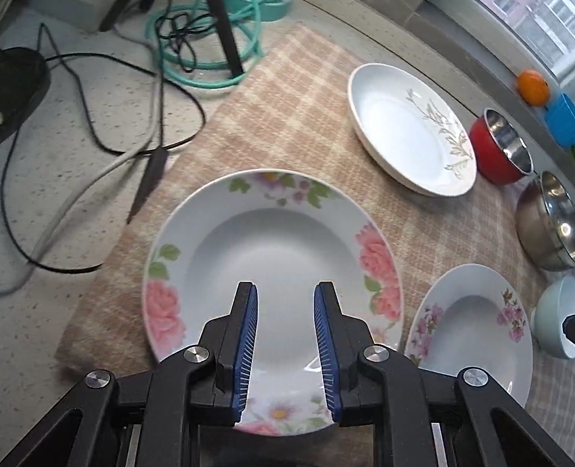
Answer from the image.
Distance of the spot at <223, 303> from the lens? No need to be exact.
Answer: 8 inches.
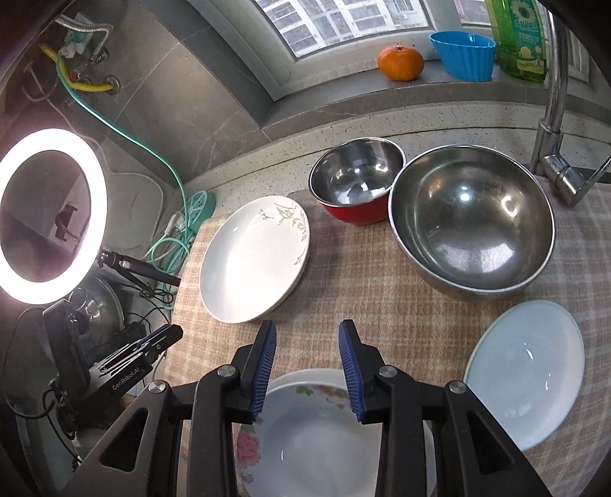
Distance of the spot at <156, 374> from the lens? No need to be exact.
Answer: 15 inches.
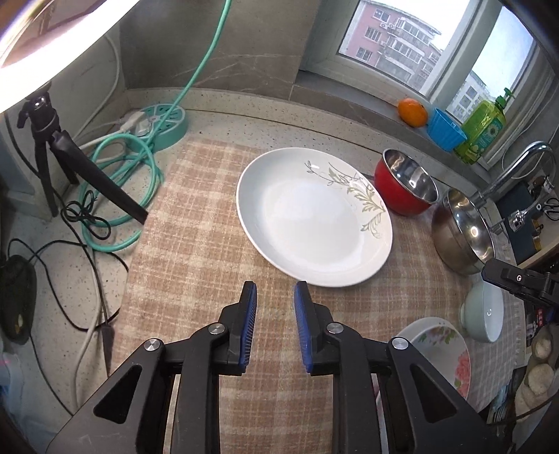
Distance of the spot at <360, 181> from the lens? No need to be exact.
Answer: 10 inches.
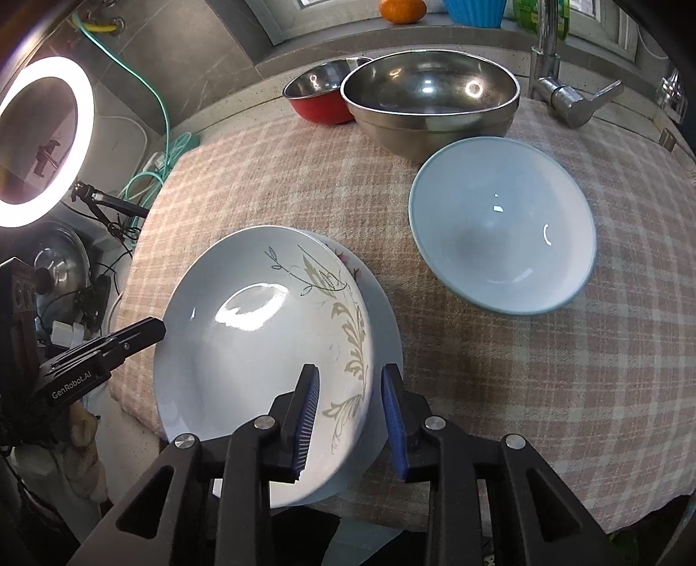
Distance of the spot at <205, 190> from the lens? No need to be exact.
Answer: 12 inches.
